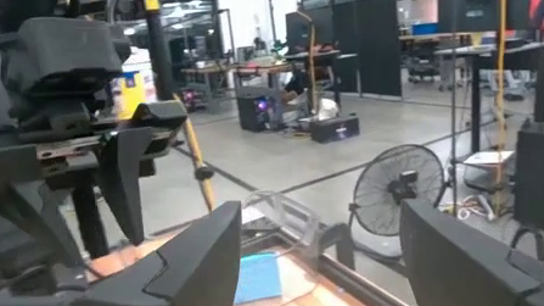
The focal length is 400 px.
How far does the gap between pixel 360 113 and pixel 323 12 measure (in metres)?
1.431

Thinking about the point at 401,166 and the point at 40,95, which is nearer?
the point at 40,95

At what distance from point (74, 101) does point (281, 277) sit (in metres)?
0.424

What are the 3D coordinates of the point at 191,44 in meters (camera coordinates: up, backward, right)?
(1.598, -5.842, -1.177)

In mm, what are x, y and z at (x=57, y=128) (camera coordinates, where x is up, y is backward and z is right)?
(16, -261, -139)

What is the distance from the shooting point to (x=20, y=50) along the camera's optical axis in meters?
0.243

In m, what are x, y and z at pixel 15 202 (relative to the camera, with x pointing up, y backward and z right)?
(-0.030, -0.246, -0.157)

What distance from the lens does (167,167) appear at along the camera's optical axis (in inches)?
165.57

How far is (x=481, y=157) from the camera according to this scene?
9.212 ft

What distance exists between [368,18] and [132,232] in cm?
546.9

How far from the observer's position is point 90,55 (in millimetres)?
239

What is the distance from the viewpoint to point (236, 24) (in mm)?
5677

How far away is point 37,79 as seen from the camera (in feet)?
0.768

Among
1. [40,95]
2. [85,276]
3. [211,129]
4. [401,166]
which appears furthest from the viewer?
[211,129]

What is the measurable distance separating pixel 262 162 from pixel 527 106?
265.4 cm

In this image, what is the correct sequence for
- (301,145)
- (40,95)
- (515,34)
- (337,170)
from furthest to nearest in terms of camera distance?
(301,145) → (337,170) → (515,34) → (40,95)

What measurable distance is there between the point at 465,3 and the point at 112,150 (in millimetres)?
2720

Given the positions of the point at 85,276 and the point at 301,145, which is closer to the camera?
the point at 85,276

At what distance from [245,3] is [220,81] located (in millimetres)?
1241

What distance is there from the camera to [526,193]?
211.2cm

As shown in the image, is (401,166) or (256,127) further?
(256,127)

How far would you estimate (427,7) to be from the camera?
5.083 meters

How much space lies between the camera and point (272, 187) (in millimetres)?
3317
